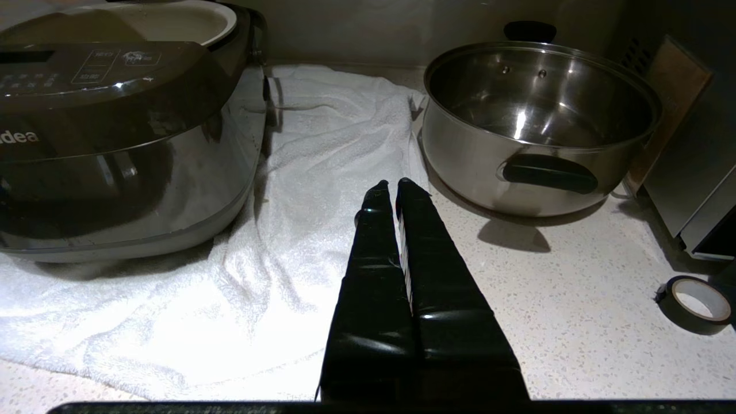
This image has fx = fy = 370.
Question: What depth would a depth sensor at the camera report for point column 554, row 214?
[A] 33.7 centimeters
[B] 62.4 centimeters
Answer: [A] 33.7 centimeters

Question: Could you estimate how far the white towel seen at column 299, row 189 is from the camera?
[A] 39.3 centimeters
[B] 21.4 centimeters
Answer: [A] 39.3 centimeters

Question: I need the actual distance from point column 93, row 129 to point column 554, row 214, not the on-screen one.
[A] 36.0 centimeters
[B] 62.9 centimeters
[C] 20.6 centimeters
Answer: [A] 36.0 centimeters

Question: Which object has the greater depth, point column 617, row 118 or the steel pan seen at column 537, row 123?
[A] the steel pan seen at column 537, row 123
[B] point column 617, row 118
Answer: [A] the steel pan seen at column 537, row 123

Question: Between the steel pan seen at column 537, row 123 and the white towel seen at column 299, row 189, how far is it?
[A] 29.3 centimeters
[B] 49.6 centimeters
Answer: [A] 29.3 centimeters

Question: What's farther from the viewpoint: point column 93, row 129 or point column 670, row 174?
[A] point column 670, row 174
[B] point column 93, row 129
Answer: [A] point column 670, row 174

